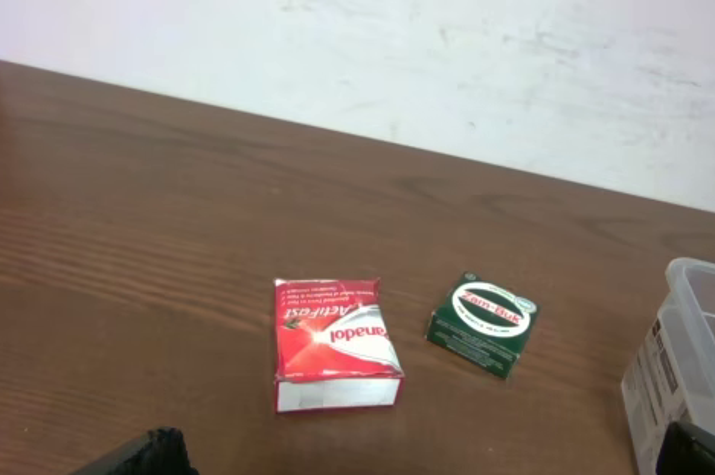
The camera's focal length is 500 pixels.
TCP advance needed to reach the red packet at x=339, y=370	14.6 centimetres.
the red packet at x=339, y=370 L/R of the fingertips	Left.
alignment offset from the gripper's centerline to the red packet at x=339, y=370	Left 3.9 centimetres; down 9.2 centimetres.
